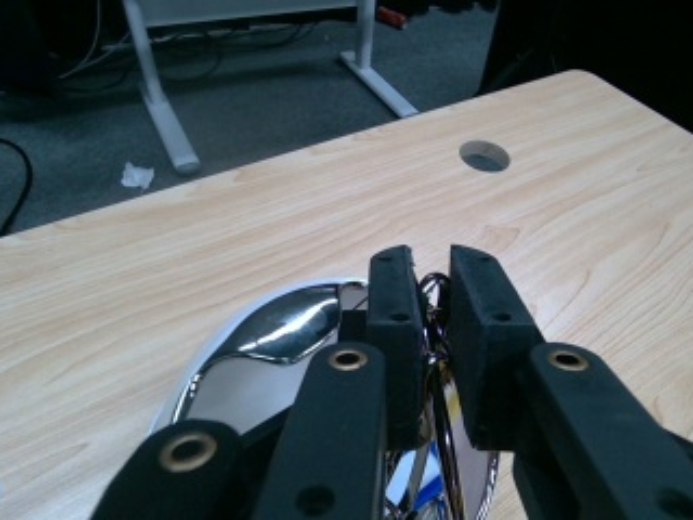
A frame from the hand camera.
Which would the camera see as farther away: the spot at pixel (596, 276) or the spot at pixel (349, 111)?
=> The spot at pixel (349, 111) is the farther one.
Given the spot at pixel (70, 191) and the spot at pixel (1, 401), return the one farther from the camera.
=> Looks like the spot at pixel (70, 191).
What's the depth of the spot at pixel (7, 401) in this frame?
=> I'd estimate 10.6 inches.
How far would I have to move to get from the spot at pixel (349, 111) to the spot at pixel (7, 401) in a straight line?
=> My estimate is 59.6 inches.
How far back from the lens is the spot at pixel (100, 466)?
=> Estimated at 9.8 inches.
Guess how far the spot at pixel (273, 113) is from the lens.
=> Roughly 63.2 inches.
